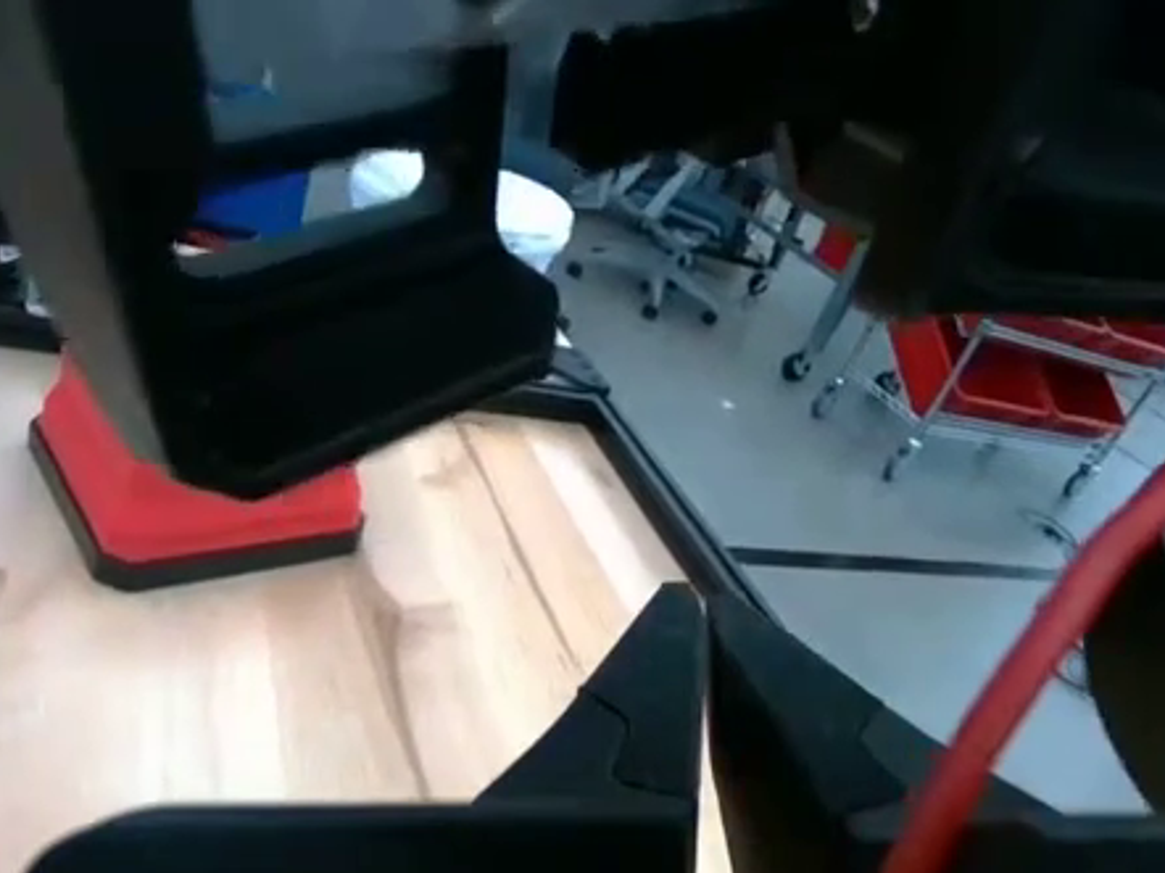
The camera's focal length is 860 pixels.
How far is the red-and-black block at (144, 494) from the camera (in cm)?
35.6
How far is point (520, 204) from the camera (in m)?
1.687
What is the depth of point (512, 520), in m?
0.465
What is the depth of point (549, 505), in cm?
49.3
